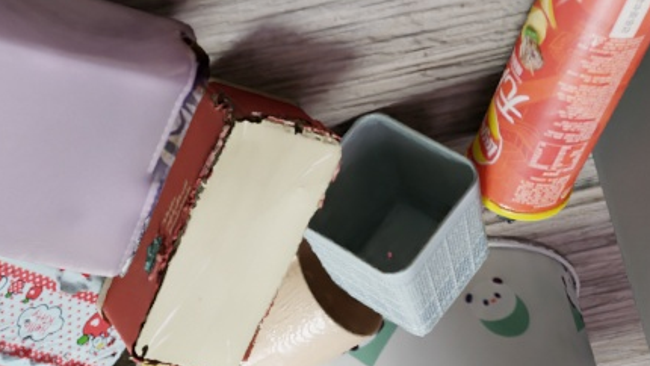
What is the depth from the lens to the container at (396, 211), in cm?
88.1
